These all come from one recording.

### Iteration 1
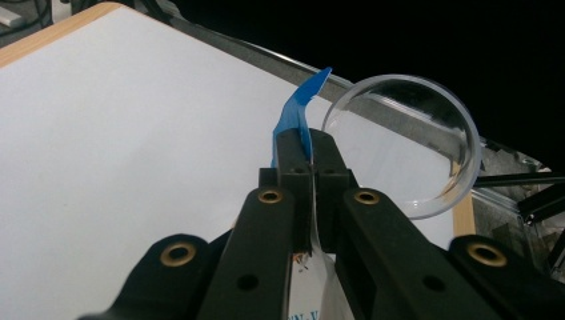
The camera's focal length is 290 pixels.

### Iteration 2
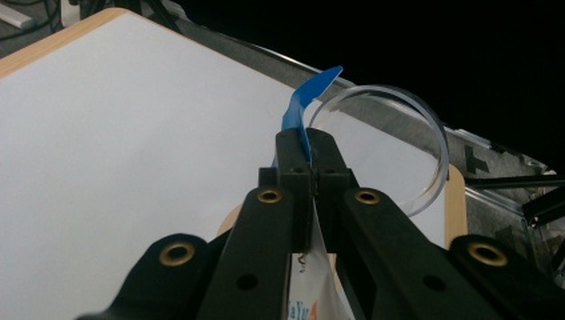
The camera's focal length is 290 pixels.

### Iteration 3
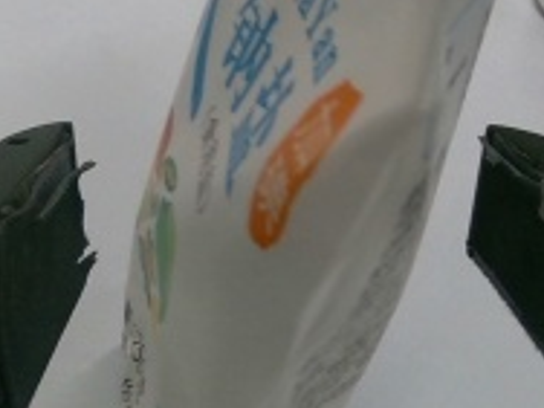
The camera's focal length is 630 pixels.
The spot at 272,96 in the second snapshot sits 0.39 m from the camera.
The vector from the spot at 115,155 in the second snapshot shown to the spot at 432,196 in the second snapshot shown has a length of 0.28 m.
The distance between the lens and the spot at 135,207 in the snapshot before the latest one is 0.26 m.
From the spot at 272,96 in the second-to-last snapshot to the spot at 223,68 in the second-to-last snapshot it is 0.08 m.
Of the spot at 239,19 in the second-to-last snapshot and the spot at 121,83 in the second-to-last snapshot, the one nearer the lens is the spot at 121,83 in the second-to-last snapshot.
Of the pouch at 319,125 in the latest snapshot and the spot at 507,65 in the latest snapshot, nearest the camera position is the pouch at 319,125 in the latest snapshot.
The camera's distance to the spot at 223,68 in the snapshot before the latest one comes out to 0.40 m.
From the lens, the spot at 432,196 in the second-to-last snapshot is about 0.15 m away.
